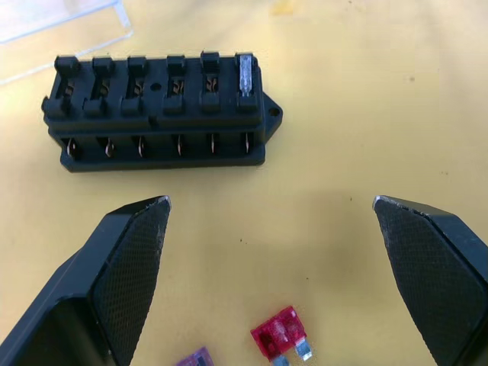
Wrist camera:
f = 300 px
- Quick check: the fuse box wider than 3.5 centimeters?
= yes
